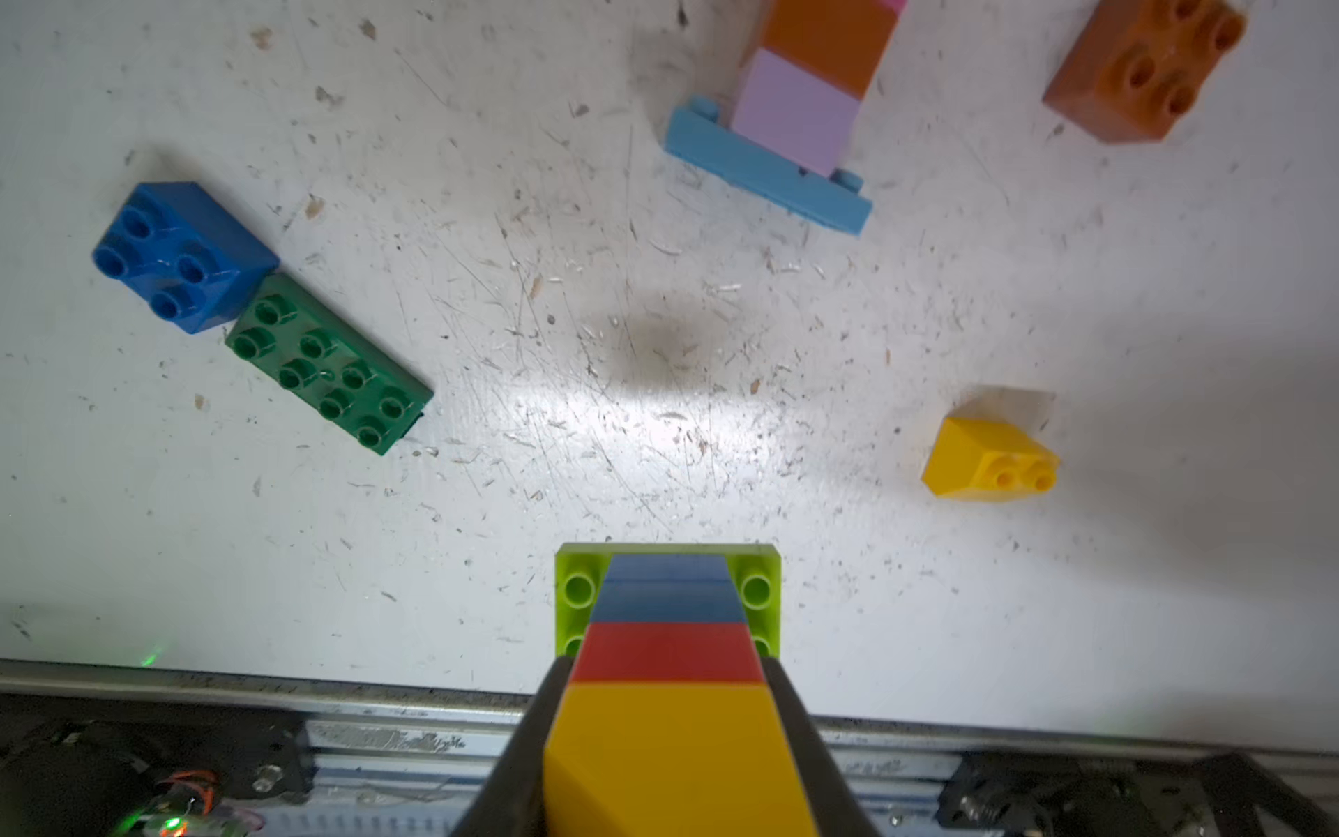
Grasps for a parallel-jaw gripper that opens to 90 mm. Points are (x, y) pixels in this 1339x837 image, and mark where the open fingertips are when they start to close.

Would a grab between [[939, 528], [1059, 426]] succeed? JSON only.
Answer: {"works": false, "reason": "slips"}

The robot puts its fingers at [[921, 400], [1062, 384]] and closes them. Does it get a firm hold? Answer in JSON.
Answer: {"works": false, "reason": "slips"}

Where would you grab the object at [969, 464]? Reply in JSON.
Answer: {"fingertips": [[918, 511], [1036, 403]]}

